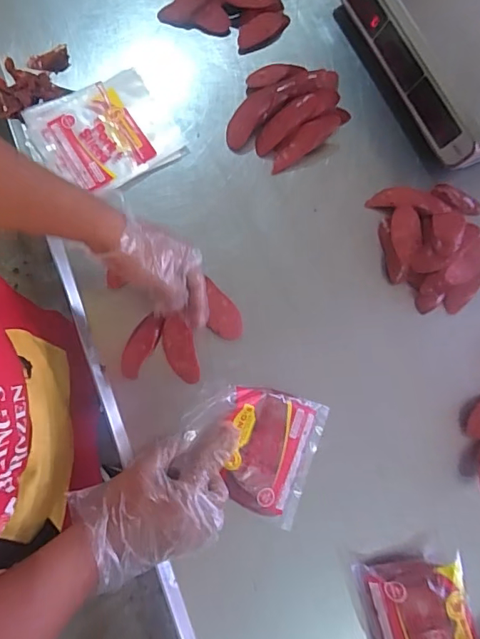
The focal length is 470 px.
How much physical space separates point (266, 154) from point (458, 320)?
1.147 feet

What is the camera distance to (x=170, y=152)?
2.128 ft

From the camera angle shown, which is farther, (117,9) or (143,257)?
(117,9)

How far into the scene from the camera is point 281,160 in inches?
26.41

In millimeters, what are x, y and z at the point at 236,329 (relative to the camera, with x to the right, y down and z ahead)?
(-8, 9, 633)

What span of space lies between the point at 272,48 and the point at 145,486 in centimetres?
65.9

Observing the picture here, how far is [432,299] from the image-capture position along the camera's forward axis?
26.43 inches

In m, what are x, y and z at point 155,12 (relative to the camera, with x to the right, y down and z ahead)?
(-0.134, -0.493, 0.690)

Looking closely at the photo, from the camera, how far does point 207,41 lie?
0.70 metres

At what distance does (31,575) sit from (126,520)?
0.10 m

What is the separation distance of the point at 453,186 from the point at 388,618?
0.55 metres

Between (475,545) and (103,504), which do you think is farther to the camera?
(475,545)

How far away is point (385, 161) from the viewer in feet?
2.31

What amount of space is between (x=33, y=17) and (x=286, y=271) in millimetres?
562

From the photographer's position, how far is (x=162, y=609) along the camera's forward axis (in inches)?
51.30

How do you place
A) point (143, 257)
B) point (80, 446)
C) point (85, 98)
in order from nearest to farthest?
point (143, 257) < point (85, 98) < point (80, 446)

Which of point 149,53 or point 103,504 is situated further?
point 149,53

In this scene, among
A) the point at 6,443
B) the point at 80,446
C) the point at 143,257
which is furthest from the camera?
the point at 80,446

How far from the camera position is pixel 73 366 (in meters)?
0.80

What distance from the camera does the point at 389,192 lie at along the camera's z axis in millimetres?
690

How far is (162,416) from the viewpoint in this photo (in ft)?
2.33

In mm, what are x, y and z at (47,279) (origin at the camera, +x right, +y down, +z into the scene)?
(-586, -124, 1356)

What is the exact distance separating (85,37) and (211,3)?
0.672 ft
